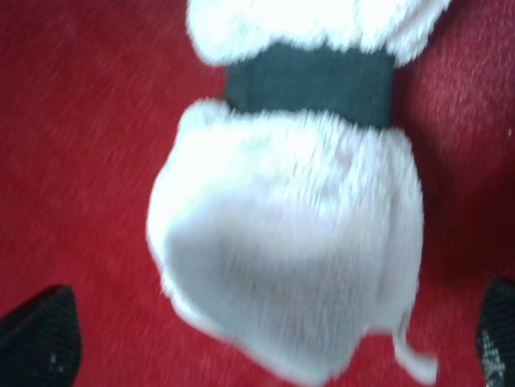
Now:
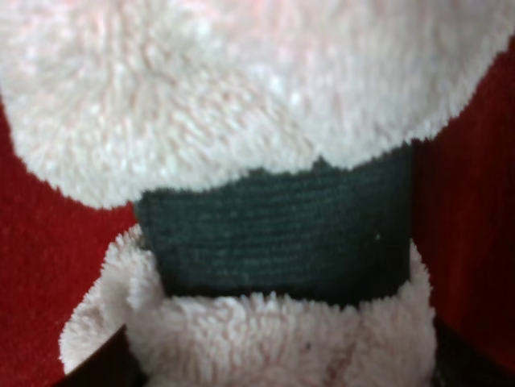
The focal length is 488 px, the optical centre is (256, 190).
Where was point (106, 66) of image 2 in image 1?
out of view
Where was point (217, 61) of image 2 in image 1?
out of view
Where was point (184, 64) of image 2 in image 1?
out of view
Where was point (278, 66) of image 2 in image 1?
out of view
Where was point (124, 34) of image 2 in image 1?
out of view
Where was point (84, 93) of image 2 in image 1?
out of view
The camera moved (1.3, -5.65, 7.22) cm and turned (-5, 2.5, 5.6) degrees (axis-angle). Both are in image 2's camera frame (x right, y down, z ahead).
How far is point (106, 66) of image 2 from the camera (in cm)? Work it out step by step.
Same point in image 1: out of view, so can't triangulate
Depth ≈ 6.8 cm
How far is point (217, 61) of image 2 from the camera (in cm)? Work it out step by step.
Same point in image 1: out of view, so can't triangulate
Depth ≈ 6.6 cm
